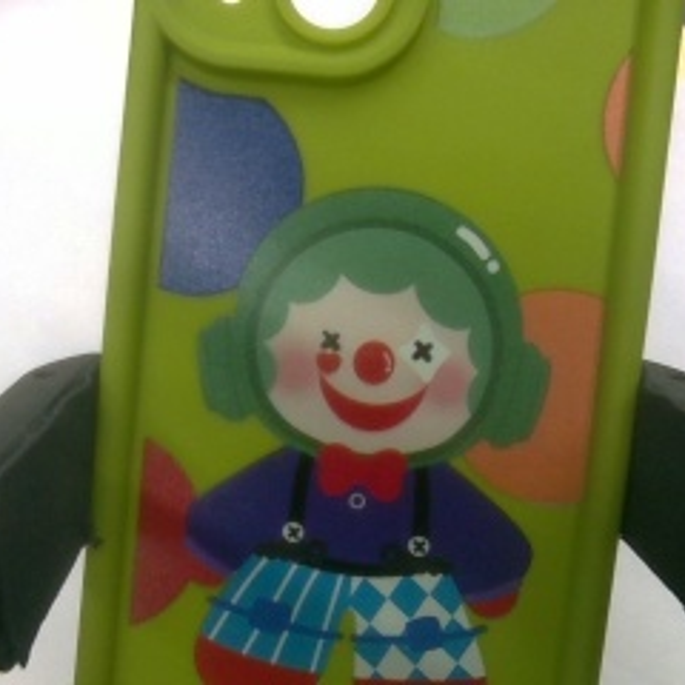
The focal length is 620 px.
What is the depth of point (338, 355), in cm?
7.9
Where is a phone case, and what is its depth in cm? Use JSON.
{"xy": [392, 178], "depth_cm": 7.8}
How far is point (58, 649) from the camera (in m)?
0.15
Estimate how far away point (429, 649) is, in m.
0.08
